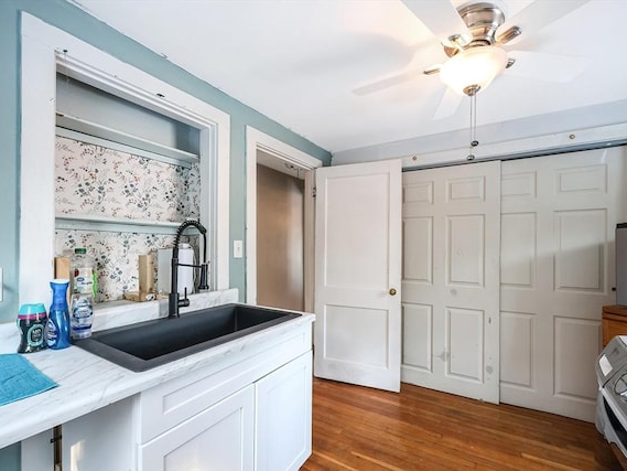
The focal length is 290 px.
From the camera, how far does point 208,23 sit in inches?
48.5

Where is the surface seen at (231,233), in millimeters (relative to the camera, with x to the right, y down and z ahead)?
(-507, -14, 1816)

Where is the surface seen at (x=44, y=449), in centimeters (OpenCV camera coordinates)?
(-94, 75, 104)

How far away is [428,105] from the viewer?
1888mm

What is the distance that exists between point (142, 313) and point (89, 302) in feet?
0.80

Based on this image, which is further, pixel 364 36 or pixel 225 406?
pixel 364 36

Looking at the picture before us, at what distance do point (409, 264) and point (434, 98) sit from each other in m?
1.36

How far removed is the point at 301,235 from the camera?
3.96 metres

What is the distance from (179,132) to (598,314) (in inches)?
117

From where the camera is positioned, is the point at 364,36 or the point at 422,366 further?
the point at 422,366

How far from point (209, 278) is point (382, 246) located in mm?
1380

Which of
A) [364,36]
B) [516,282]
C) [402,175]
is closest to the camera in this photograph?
[364,36]

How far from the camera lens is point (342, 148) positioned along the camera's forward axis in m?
2.79

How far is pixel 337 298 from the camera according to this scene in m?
2.56

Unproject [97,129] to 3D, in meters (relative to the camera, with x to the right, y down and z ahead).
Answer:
(-0.98, -0.48, 1.34)

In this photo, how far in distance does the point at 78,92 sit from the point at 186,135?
1.79 ft

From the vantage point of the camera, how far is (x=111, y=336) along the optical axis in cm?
116

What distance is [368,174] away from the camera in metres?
2.48

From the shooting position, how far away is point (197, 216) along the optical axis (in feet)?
5.86

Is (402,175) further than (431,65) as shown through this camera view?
Yes

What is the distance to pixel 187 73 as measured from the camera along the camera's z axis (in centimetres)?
157

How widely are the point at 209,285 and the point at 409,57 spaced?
1.61 meters

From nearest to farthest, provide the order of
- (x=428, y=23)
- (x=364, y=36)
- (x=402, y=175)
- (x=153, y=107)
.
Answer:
(x=428, y=23) → (x=364, y=36) → (x=153, y=107) → (x=402, y=175)
